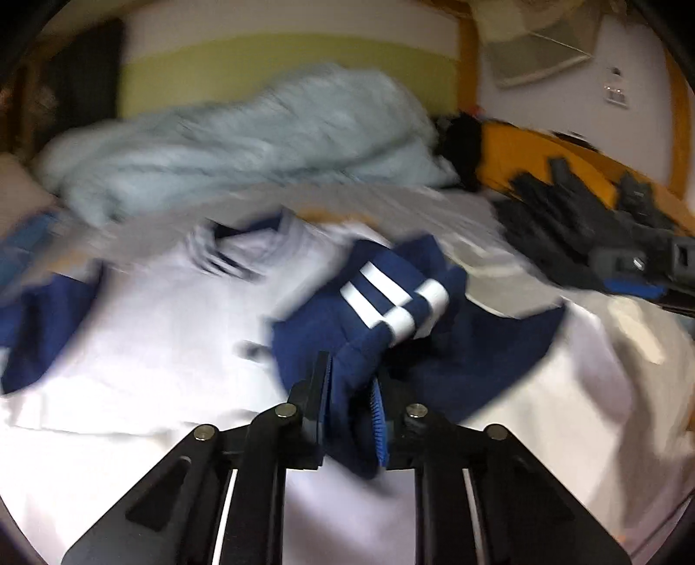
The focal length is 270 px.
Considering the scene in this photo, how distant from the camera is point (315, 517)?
0.10 m

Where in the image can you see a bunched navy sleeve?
(330, 330)

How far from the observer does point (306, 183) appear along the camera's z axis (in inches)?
24.00

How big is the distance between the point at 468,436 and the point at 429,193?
61.1 cm

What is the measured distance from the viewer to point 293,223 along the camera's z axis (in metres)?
0.37

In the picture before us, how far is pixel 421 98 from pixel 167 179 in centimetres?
101.1

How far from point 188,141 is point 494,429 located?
742 millimetres

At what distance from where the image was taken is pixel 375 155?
60.3 cm

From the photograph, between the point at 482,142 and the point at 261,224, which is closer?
the point at 261,224

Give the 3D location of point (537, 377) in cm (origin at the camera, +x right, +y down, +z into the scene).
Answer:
(14.2, 6.4, 15.3)

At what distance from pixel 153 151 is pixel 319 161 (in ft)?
1.33

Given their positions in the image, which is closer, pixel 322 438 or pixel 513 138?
pixel 322 438

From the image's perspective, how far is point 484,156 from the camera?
2.370 ft

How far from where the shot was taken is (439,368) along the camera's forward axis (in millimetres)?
156

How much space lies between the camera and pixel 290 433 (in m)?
0.07

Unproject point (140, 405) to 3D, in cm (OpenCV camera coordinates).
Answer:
(-15.1, 8.5, 14.0)

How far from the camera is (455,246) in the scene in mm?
366

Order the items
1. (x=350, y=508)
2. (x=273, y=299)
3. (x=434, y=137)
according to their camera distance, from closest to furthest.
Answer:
1. (x=350, y=508)
2. (x=273, y=299)
3. (x=434, y=137)
